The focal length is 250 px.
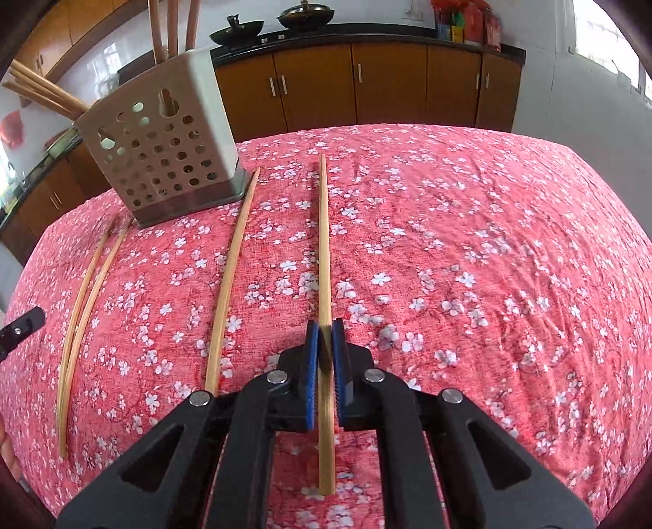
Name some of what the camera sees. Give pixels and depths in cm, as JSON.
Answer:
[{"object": "chopstick", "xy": [323, 236], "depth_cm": 16.8}]

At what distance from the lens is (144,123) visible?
0.134m

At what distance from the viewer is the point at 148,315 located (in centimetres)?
14.4

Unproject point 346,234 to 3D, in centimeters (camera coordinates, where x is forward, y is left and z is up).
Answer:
(17.1, -1.4, 2.0)

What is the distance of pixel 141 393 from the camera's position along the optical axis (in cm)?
10.9

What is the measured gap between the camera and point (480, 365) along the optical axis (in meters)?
0.105

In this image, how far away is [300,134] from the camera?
0.288 meters

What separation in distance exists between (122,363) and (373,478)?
0.168 m

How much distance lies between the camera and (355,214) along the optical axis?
185mm

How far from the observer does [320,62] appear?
913 millimetres

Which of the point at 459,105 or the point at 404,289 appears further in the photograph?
the point at 459,105

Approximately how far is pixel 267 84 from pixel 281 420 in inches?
51.77

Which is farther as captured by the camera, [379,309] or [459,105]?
[459,105]

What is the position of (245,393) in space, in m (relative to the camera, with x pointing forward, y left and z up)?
(0.068, 0.025, -0.040)

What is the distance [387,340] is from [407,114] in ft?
4.713

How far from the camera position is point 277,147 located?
0.273m

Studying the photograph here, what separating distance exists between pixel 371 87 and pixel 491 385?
1.361 meters

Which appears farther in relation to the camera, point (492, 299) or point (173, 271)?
point (173, 271)
